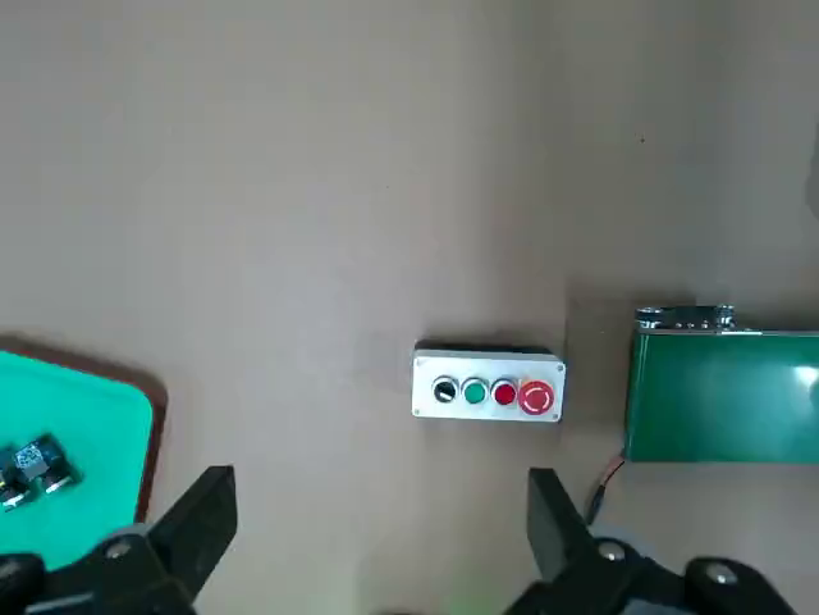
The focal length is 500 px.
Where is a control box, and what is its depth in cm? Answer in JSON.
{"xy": [458, 383], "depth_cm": 55.6}
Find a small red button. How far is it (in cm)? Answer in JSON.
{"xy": [535, 397], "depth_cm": 54.3}
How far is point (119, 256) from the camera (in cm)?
60.5
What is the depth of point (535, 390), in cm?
54.3
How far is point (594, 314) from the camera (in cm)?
60.7
